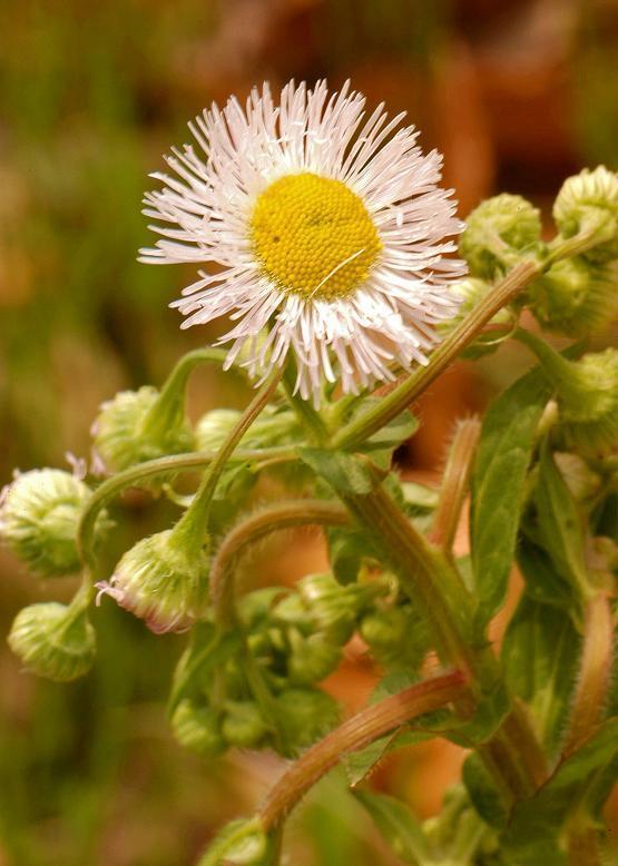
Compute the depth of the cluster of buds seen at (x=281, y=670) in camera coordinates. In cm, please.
12.8 cm
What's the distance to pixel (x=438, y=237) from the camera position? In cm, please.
10.2 cm
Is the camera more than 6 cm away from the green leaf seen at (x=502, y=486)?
Yes
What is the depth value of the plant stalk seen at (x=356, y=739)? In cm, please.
10.7 cm
